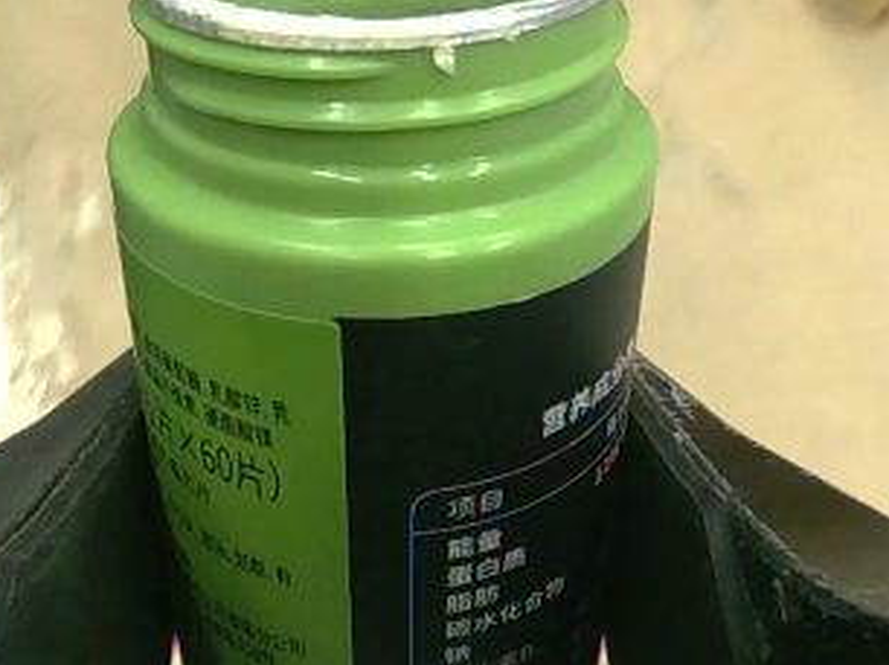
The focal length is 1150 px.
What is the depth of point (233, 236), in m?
0.087
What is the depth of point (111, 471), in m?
0.101
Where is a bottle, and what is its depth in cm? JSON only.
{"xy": [382, 381], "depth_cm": 9.0}
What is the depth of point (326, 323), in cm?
8.7
